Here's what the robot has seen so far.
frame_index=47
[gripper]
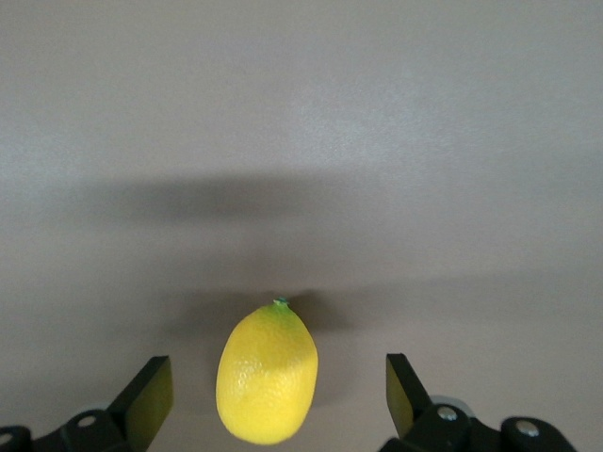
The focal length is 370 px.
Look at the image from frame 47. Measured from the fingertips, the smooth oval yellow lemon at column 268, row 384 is 4.2 cm away.
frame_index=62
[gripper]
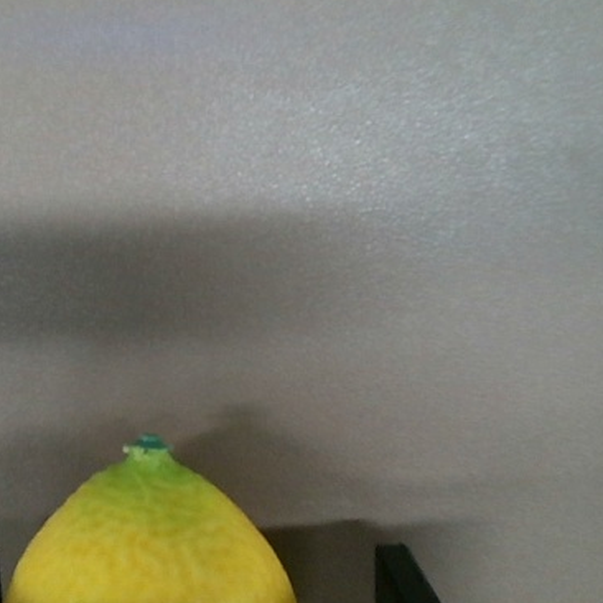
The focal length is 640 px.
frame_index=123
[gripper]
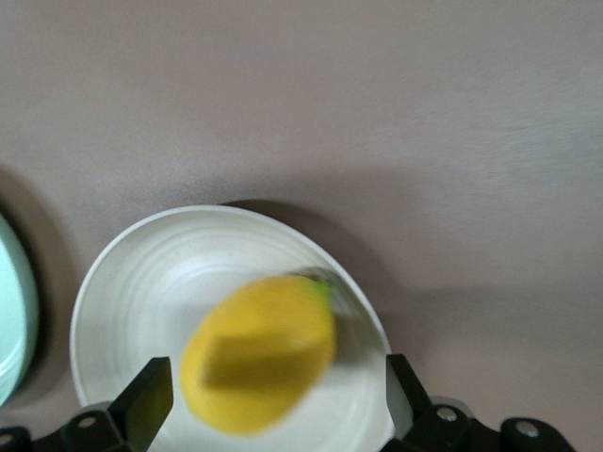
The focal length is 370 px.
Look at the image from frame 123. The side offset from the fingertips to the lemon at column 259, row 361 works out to 0.8 cm to the left.
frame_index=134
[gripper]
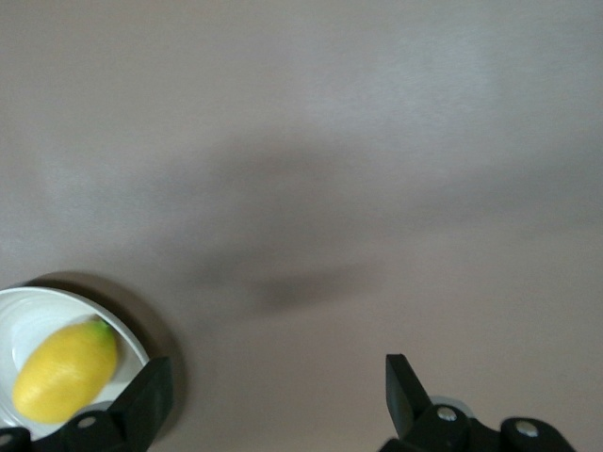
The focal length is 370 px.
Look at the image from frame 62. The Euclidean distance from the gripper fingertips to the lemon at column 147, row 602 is 5.9 cm.
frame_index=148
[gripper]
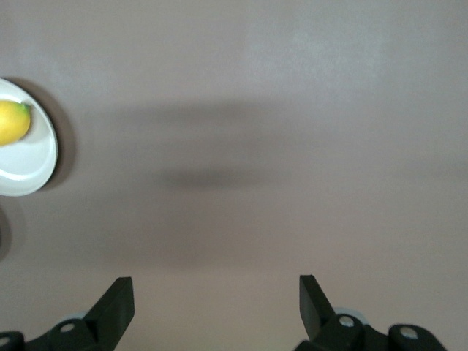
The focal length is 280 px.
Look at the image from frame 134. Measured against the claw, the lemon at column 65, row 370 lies left.
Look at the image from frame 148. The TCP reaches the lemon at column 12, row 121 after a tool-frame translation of 32.6 cm to the left, 11.2 cm up and 28.0 cm forward.
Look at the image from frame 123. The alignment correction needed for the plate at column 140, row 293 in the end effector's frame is 8.4 cm to the left and 1.5 cm up.
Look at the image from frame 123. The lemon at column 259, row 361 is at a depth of 15.2 cm.
